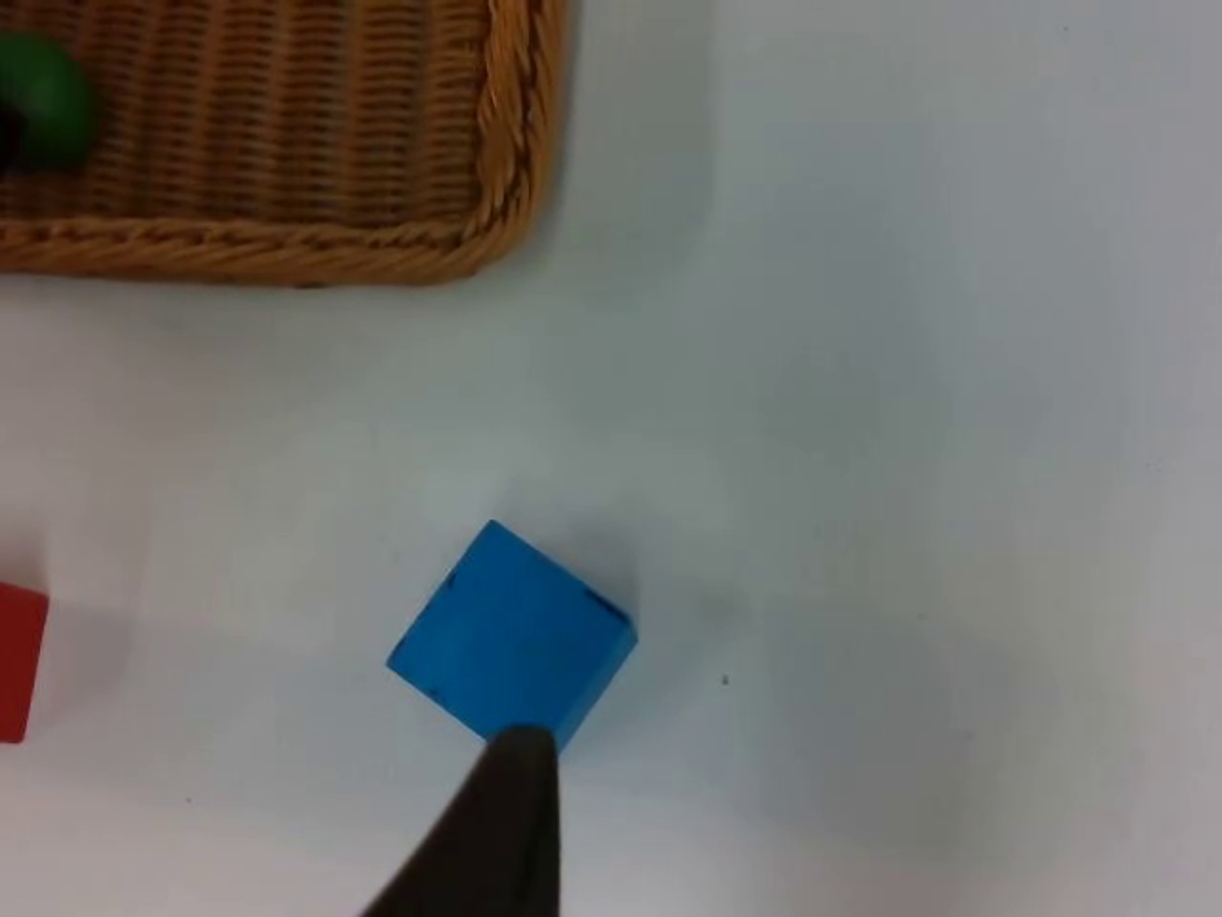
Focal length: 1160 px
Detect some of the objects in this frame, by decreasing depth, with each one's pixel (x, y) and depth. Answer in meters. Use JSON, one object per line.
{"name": "brown wicker basket", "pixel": [273, 142], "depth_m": 0.402}
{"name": "blue cube", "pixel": [510, 637], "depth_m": 0.324}

